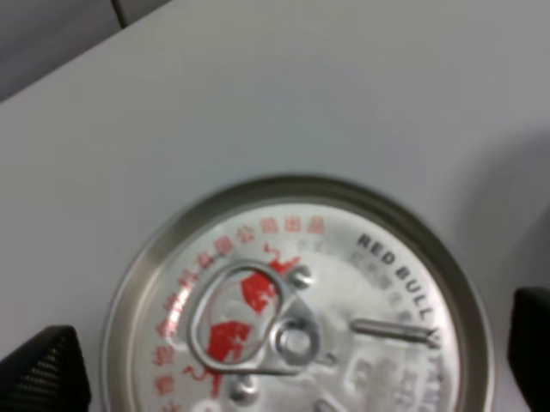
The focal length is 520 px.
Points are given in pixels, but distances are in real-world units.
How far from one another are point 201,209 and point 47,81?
6.70 inches

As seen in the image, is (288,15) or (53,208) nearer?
(53,208)

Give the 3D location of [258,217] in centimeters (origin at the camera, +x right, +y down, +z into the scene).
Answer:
(-0.3, 0.3, 9.1)

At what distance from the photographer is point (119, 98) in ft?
0.73

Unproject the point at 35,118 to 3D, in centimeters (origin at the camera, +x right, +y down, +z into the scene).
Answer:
(-9.8, -3.4, 21.7)

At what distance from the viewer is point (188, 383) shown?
8.0 centimetres

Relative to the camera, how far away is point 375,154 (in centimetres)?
20.5

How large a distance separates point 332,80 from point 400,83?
29mm

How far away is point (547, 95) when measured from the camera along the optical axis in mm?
217

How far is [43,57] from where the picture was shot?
0.27m

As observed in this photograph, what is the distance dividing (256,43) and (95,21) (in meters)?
0.10

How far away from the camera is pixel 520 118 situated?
21.1cm

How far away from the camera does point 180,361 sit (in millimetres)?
81

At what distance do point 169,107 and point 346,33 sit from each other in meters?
0.09

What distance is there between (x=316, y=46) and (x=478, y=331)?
0.580 ft

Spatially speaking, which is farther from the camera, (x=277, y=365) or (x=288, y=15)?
(x=288, y=15)

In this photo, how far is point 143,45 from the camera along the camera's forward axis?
236 mm

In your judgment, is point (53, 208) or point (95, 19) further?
point (95, 19)

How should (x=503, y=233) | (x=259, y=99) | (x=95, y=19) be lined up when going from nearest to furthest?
(x=503, y=233), (x=259, y=99), (x=95, y=19)

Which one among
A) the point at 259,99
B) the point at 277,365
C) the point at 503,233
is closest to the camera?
the point at 277,365

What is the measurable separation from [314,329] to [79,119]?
16.8 cm

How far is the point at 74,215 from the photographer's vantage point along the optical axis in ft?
0.64

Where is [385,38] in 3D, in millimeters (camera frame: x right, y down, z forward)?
(50, -73, 235)
